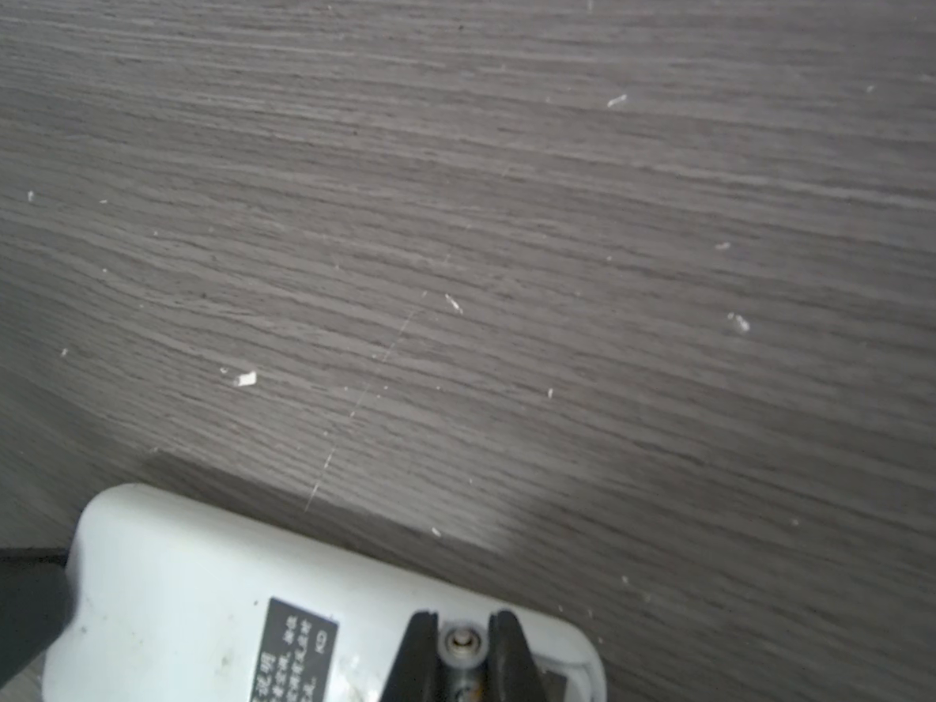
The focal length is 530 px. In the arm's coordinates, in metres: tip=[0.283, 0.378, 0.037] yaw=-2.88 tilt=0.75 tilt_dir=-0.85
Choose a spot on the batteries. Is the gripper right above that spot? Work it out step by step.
Batteries: pixel (461, 647)
Going straight down, the gripper lands at: (482, 619)
Offset right in the picture ~ 0.005 m, ignoring height (the point only appears left of the landing spot because of the viewpoint)
Offset up in the picture ~ 0.003 m
Picture right, in the arm's axes = (cos(yaw), sin(yaw)) = (cos(-2.88), sin(-2.88)) = (-0.966, -0.259)
Picture up, in the arm's axes = (-sin(yaw), cos(yaw)) = (0.259, -0.966)
Move = offset right * picture right + offset up * picture up = 0.005 * (-0.966, -0.259) + 0.003 * (0.259, -0.966) = (-0.004, -0.004) m
Goal = tip + move = (0.283, 0.378) + (-0.004, -0.004) = (0.279, 0.374) m
Length of the move = sqrt((-0.004)**2 + (-0.004)**2) = 0.006 m
Lined up (within 0.02 m)? 0.006 < 0.02, so yes
